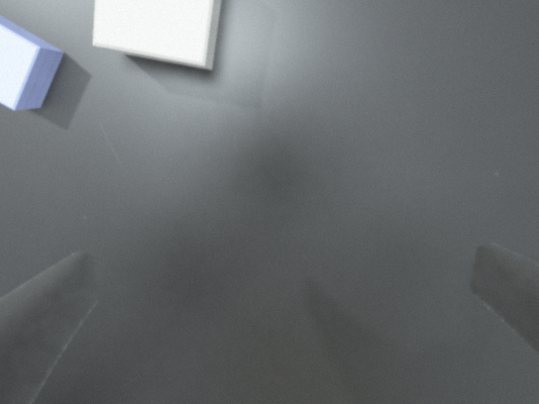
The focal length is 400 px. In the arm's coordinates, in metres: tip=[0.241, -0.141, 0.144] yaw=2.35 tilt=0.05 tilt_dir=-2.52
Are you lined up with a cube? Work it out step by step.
Cube: pixel (160, 16)
Spot straight below the gripper: (261, 170)
Error right in the picture ≈ -0.044 m
Error up in the picture ≈ 0.075 m
Picture right, in the arm's axes = (cos(yaw), sin(yaw)) = (cos(2.35), sin(2.35)) = (-0.703, 0.711)
Picture up, in the arm's axes = (-sin(yaw), cos(yaw)) = (-0.711, -0.703)
Move = error right · picture right + error up · picture up = -0.044 · (-0.703, 0.711) + 0.075 · (-0.711, -0.703) = (-0.022, -0.084) m
Goal = tip + move = (0.241, -0.141) + (-0.022, -0.084) = (0.219, -0.225) m
Distance to move = √((-0.022)² + (-0.084)²) = 0.087 m
Lined up (within 0.02 m)? 0.087 ≥ 0.02, so no
